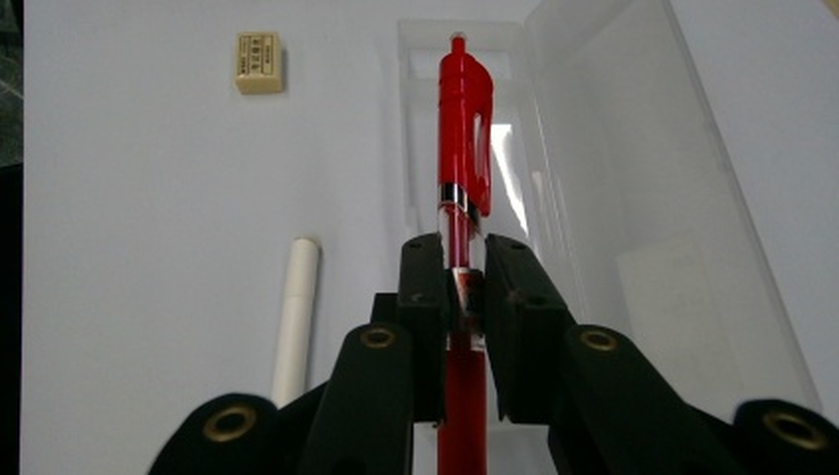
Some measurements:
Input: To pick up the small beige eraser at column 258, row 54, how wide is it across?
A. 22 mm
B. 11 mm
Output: A.
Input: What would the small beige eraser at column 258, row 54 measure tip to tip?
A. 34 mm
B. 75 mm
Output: A.
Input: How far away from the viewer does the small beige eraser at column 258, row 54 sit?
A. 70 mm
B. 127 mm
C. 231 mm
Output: C.
